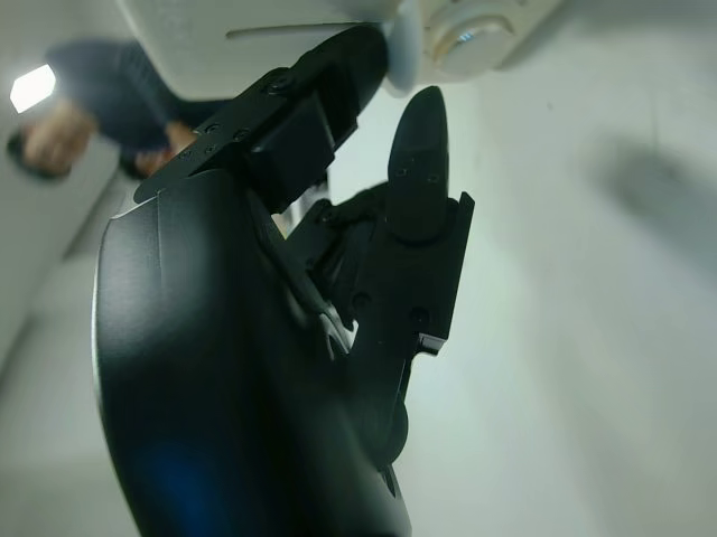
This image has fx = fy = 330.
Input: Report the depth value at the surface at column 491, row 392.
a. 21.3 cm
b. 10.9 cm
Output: a.
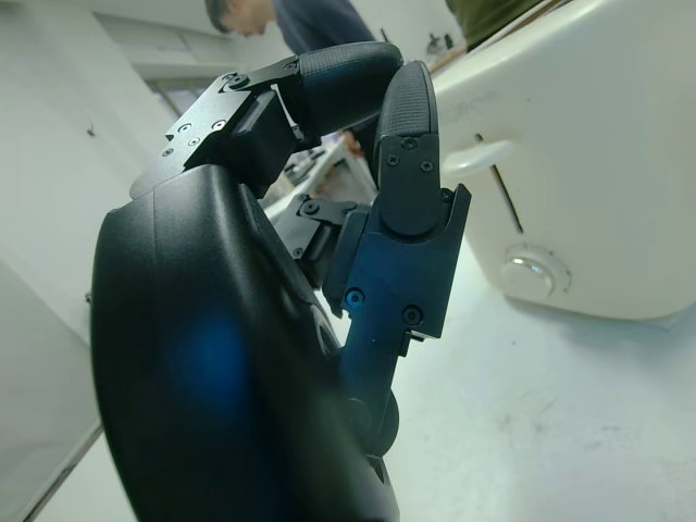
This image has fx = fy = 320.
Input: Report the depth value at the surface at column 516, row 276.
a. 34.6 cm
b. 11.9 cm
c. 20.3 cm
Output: c.
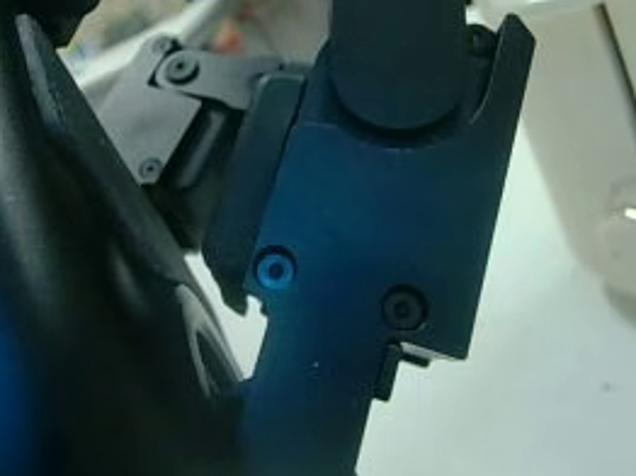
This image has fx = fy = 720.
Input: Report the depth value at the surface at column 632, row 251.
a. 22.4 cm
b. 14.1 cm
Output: a.
